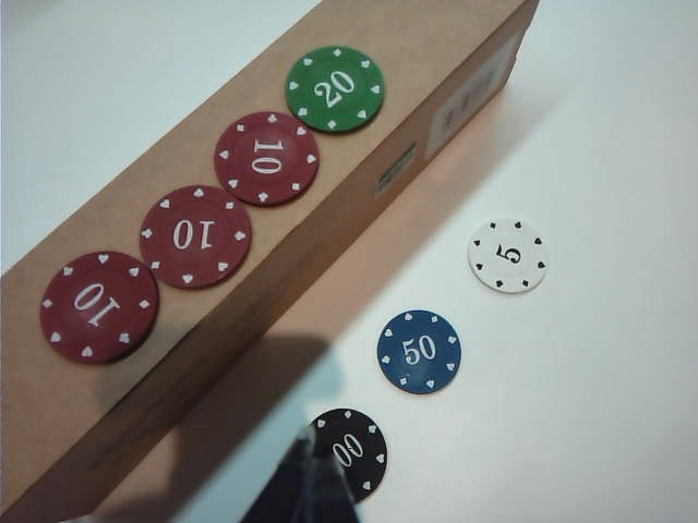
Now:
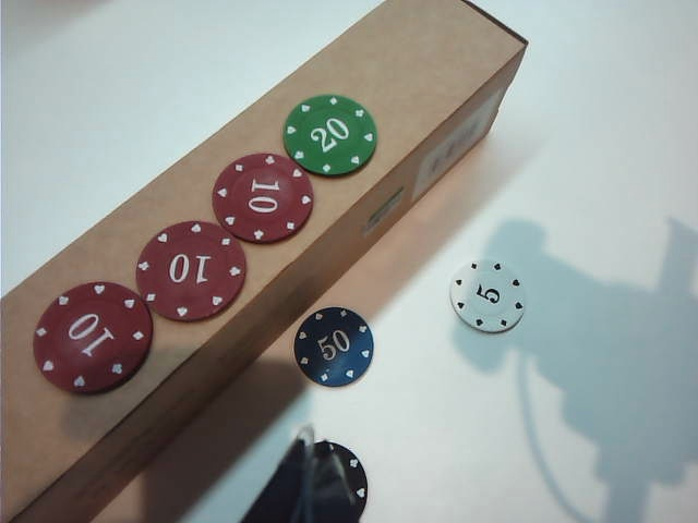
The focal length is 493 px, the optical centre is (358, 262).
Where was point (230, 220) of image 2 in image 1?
[233, 183]
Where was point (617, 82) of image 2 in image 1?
[644, 24]
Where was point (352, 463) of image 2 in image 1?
[371, 429]
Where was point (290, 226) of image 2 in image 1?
[296, 186]
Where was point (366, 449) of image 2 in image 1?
[385, 415]
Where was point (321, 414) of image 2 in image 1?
[337, 382]
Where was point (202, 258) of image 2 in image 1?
[205, 223]
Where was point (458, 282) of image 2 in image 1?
[476, 243]
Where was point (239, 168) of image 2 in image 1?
[240, 128]
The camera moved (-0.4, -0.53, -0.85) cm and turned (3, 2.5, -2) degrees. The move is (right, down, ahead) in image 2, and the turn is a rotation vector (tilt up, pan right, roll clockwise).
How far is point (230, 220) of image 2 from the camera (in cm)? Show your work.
Same point in image 1: (233, 183)
Lens distortion: small
Corrected for the turn = (233, 183) rotated by (-3, -2.5, 2) degrees = (213, 204)
Shift in x = 213 - 230 = -17 px
Pixels from centre = 213 - 358 = -145 px
Depth = (focal length * move right - pixels from centre * move ahead) / shift = (493 * (-0.4) - (-145) * (-0.85)) / (-17) = (-197.2 - 123.25) / (-17) = -320.45 / (-17) = 18.8 cm
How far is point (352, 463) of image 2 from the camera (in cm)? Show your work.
Same point in image 1: (371, 429)
Lens distortion: small
Corrected for the turn = (371, 429) rotated by (-3, -2.5, 2) degrees = (343, 458)
Shift in x = 343 - 352 = -9 px, too small to triangulate
Estimated depth ~ 22.2 cm
